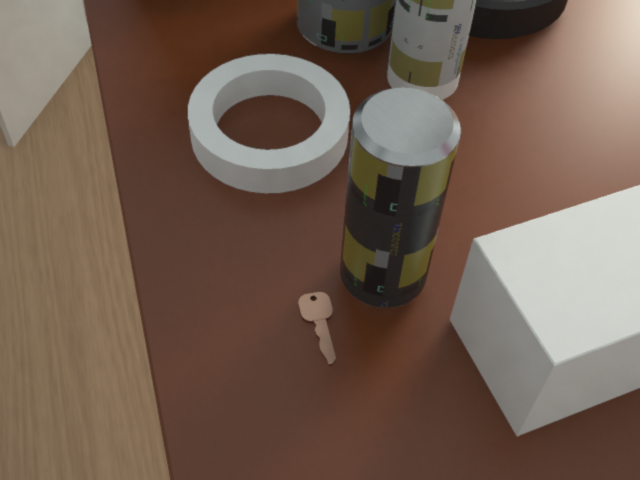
deeper object, the can at <395, 193> vs the key at <319, 318>:
the key
the point at <397, 51> depth:
0.588 m
range to the point at <194, 101>:
0.568 m
the point at <500, 354> depth (from camera):
0.444 m
further back: the point at <62, 390> or the point at <156, 265>:
the point at <62, 390>
